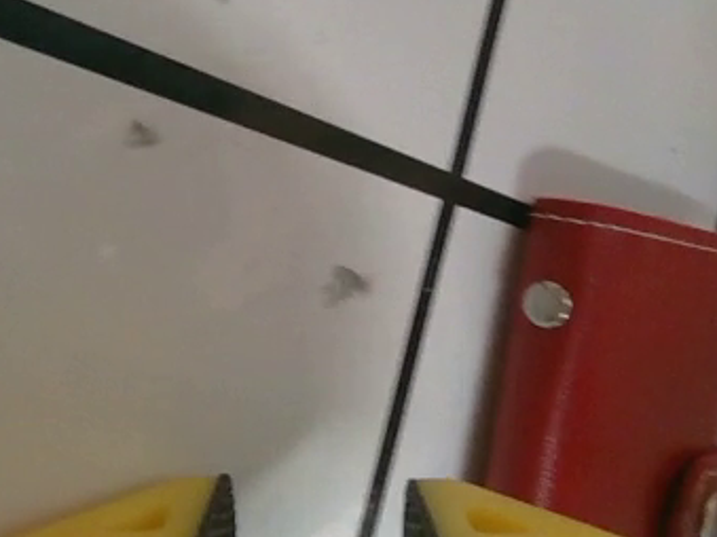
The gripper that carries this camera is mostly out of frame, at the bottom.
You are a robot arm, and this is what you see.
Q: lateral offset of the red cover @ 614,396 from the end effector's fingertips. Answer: Around 4.6 cm to the right.
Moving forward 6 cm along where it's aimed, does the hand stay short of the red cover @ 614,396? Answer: no
